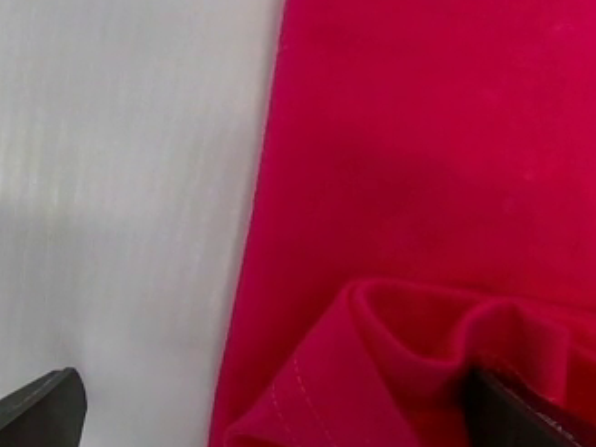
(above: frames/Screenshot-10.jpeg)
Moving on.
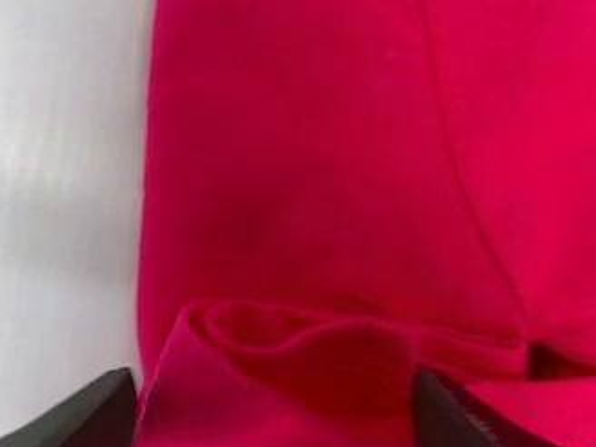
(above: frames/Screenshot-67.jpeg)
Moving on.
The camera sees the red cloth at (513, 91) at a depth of 17 centimetres.
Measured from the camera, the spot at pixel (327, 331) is 15 centimetres away.
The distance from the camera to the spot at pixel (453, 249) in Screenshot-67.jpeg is 16 centimetres.
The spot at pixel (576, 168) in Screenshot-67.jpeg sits 16 centimetres from the camera.
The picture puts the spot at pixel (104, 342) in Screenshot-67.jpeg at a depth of 17 centimetres.
